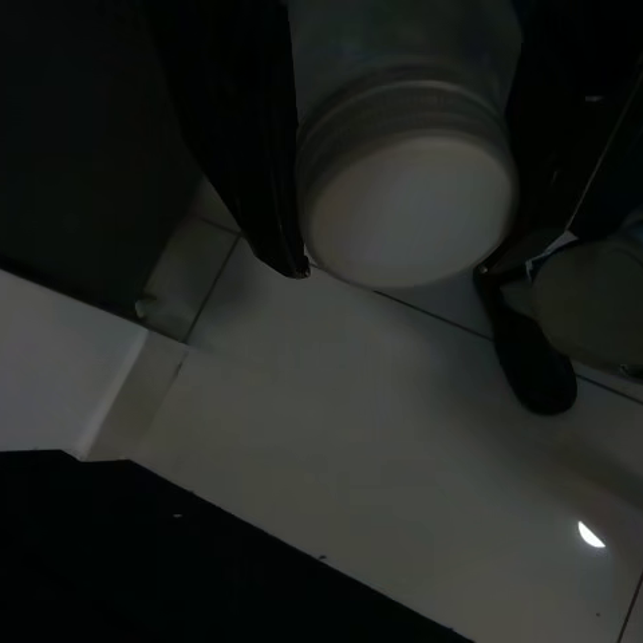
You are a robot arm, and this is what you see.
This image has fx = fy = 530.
Prompt: Could you estimate how far the round white lid is from the camera?
A) 0.025 m B) 0.045 m C) 0.137 m D) 0.078 m
Response: D

Prompt: Width across the round white lid, please.
A) 0.018 m B) 0.032 m
Response: B

